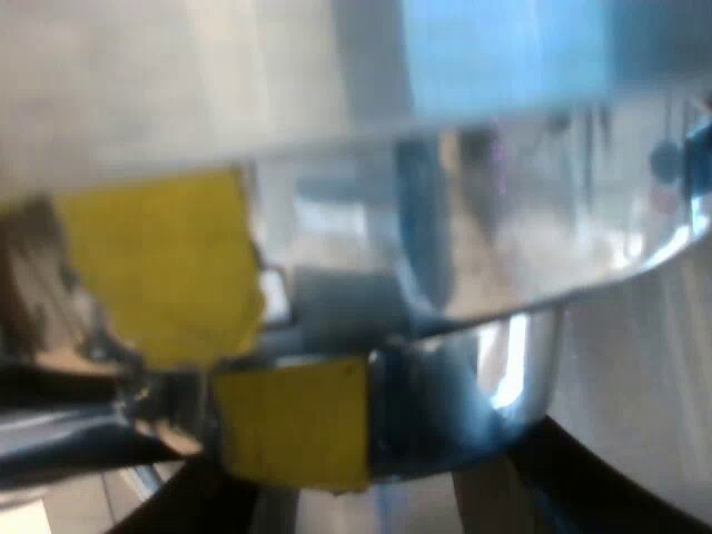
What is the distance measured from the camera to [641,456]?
0.566 feet

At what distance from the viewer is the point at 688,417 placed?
0.170m

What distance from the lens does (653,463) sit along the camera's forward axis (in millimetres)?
173

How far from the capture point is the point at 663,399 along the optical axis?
0.170 metres

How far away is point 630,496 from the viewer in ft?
0.228

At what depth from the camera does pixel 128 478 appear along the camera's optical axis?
7.02 inches

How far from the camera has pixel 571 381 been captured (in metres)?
0.171

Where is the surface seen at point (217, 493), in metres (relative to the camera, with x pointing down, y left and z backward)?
(0.023, 0.016, -0.075)

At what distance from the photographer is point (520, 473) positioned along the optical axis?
0.249 ft

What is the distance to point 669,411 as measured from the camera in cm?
17.0
